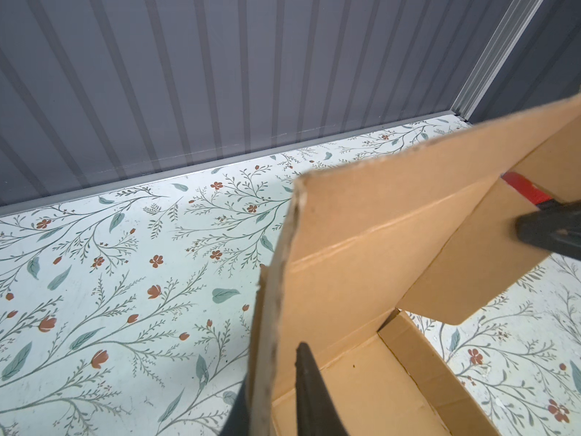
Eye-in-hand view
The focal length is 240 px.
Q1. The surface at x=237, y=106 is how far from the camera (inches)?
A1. 16.5 in.

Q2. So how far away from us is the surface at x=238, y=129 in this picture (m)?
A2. It's roughly 0.449 m from the lens.

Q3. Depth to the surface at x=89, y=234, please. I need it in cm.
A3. I'd say 32.0 cm.

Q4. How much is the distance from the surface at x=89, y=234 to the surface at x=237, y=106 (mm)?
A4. ~286 mm

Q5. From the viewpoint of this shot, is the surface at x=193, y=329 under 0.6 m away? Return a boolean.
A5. true

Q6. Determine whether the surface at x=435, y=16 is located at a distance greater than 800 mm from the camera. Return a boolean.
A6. false

